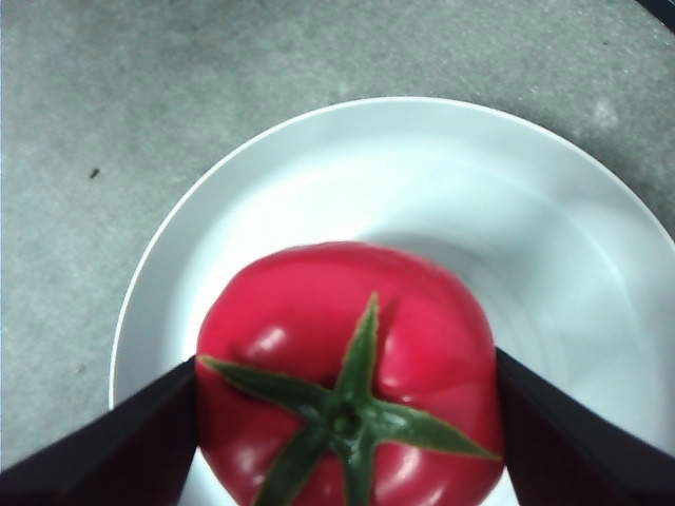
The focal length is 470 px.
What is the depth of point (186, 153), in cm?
18.4
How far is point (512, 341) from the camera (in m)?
0.15
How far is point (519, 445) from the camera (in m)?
0.10
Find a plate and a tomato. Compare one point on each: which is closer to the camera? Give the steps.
Plate: at (462, 185), depth ≈ 15.9 cm
Tomato: at (285, 318), depth ≈ 9.9 cm
Compare the depths: 9.9 < 15.9
Closer to the camera: tomato
